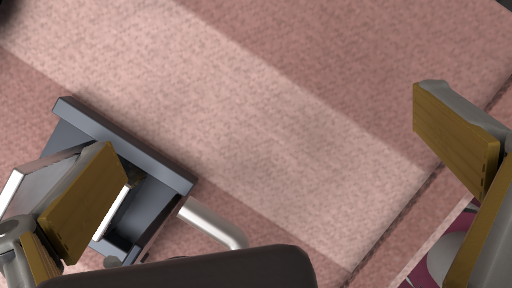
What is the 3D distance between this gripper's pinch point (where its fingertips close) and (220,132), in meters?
0.142

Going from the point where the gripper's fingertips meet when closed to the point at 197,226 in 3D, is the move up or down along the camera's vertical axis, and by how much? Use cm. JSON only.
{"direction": "down", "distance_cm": 5.8}

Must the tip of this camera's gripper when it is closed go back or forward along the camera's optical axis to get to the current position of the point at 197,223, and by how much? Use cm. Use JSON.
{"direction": "forward", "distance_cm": 5.5}

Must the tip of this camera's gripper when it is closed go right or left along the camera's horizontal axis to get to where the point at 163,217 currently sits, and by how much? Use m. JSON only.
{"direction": "left", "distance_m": 0.073}

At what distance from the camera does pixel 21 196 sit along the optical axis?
0.234m

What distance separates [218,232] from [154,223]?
0.057 m

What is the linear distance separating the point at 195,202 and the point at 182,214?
0.037ft

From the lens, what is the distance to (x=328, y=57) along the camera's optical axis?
293 millimetres

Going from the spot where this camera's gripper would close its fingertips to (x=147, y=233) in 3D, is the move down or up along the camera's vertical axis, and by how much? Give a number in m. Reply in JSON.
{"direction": "down", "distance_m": 0.066}

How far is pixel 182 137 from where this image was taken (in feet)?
1.027

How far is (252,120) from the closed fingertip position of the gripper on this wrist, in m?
0.135

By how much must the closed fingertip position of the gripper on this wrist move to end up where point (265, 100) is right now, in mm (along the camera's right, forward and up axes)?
(6, 130, 33)

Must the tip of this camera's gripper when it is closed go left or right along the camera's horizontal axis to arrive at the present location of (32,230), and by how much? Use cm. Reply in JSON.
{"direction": "left", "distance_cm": 7.9}

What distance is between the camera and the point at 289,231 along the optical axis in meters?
0.324

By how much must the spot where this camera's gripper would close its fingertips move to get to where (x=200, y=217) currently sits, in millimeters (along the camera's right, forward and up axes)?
(-37, 55, -52)

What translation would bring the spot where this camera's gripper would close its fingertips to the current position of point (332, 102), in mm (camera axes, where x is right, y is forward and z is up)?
(63, 127, 30)

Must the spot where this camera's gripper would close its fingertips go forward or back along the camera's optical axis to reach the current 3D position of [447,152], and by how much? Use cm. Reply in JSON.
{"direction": "back", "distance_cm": 3.7}

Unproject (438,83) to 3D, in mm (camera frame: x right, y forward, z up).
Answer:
(77, 149, 26)

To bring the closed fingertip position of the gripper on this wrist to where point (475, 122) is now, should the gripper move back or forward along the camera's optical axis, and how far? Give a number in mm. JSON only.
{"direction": "back", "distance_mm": 54}
